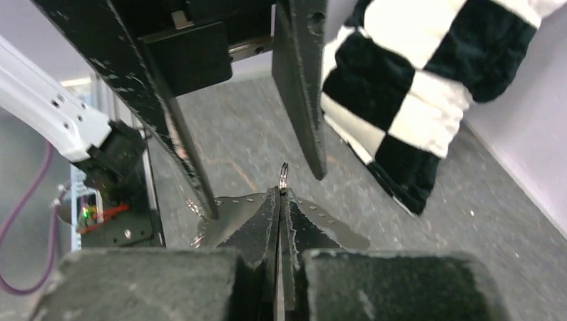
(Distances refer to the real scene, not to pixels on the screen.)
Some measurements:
I want to know how far pixel <499, 128> is from pixel <369, 45>. 38.7 cm
How far is pixel <37, 134> from me, looking through this camera? 56.6 cm
What's the z-distance of pixel <369, 45> from the camera? 53.8 cm
Say which is nearer to the lens: pixel <348, 107> or pixel <499, 128>. Pixel <348, 107>
